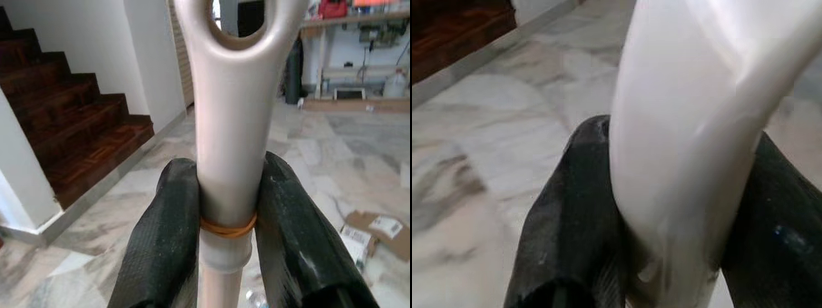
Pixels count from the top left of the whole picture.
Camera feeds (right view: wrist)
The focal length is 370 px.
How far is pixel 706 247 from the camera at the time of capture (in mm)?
64

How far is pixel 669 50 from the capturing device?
0.248 feet

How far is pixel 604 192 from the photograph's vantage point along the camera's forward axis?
0.203ft

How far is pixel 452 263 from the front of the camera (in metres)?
0.973

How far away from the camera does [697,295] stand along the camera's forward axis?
0.075 meters

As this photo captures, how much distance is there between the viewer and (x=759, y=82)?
68 millimetres

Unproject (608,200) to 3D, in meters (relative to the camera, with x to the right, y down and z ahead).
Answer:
(-0.001, 0.008, 0.061)

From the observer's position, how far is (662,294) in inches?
2.82

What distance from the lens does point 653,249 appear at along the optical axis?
0.063 m

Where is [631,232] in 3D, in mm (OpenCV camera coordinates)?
(2, 13, 62)

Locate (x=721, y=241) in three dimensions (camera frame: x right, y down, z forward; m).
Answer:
(0.018, 0.015, 0.065)

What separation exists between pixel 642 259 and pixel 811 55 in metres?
0.049

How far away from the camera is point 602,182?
0.063 meters
